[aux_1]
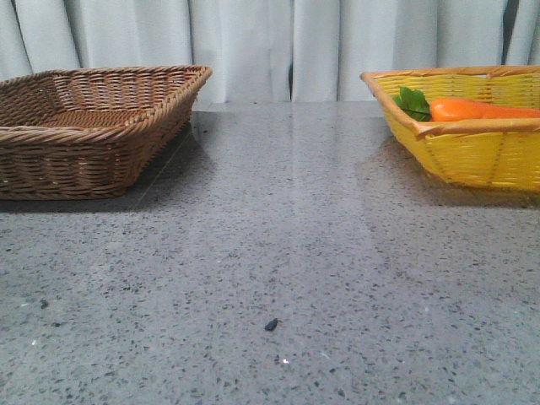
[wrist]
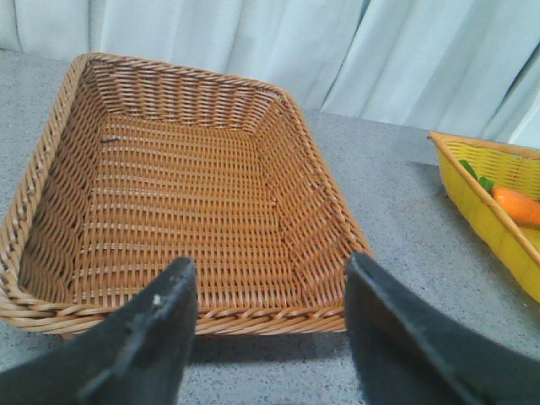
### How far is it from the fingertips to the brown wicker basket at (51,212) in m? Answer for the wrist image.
0.226 m

